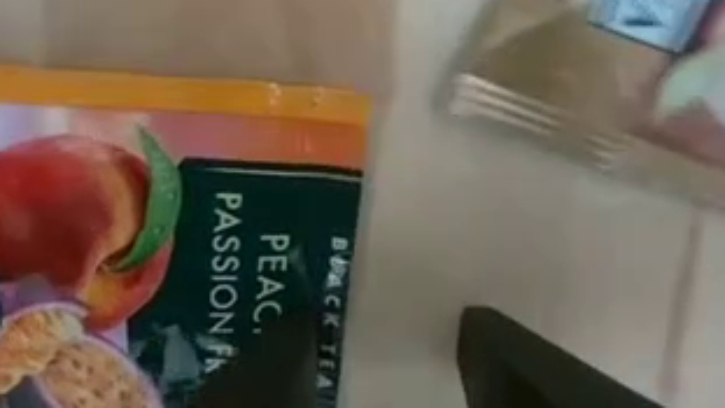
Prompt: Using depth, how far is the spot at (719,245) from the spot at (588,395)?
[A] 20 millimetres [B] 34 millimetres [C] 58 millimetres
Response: B

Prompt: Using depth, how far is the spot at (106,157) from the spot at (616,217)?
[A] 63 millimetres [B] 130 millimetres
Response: A

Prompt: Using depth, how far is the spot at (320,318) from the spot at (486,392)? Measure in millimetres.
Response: 23 millimetres

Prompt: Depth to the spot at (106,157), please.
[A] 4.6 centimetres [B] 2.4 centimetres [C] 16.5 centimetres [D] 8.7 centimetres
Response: D

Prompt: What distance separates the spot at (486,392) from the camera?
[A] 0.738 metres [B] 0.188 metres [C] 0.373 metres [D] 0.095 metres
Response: D

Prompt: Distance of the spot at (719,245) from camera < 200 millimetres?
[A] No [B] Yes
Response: B

